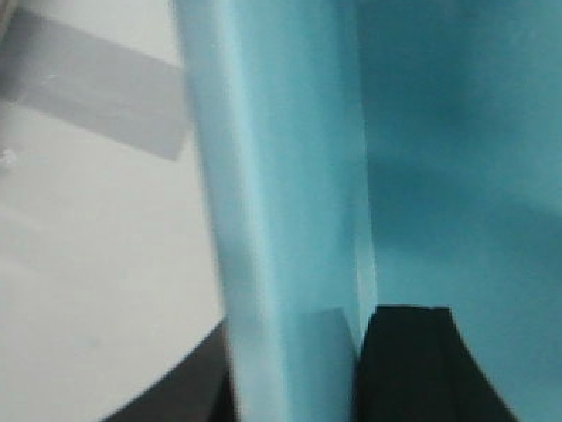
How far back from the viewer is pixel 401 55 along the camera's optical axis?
135mm

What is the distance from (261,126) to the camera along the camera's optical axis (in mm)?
68

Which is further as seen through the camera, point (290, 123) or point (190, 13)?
point (290, 123)

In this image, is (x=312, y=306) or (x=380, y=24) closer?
(x=312, y=306)

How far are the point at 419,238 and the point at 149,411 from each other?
85 millimetres

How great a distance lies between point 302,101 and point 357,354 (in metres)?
0.039

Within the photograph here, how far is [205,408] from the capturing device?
0.079 m

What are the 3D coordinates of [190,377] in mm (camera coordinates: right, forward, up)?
(-11, 86, -20)

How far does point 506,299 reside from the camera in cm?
14.6

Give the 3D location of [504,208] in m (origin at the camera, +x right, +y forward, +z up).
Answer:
(0.046, 0.142, 0.000)

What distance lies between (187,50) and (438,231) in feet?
0.319

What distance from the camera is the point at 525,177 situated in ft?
0.456

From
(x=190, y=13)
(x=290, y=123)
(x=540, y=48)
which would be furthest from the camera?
(x=540, y=48)

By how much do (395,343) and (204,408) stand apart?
0.032 m

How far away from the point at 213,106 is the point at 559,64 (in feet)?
0.310

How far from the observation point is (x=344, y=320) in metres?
0.101

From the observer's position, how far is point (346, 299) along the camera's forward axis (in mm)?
109

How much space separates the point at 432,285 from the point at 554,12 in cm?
6.1

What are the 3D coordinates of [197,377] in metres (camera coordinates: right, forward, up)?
(-0.010, 0.086, -0.020)

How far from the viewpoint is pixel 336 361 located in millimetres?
88

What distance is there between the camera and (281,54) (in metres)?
0.077

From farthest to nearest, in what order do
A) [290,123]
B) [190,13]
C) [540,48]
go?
[540,48]
[290,123]
[190,13]

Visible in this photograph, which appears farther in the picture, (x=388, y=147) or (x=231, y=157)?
(x=388, y=147)
